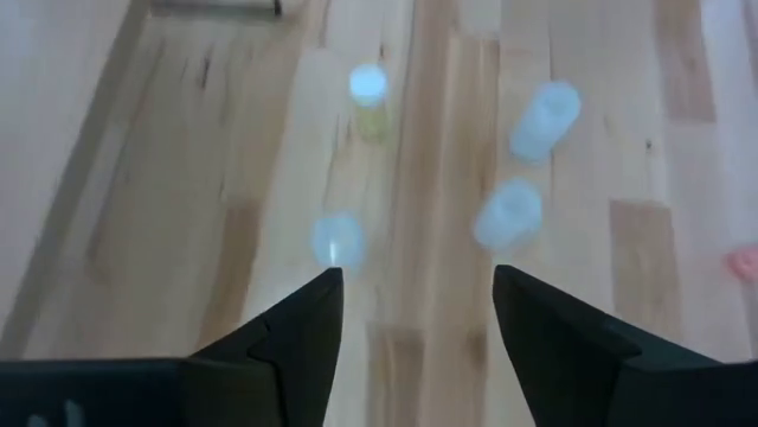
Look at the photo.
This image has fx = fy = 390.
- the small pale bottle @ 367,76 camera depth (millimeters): 260
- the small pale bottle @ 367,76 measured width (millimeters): 22
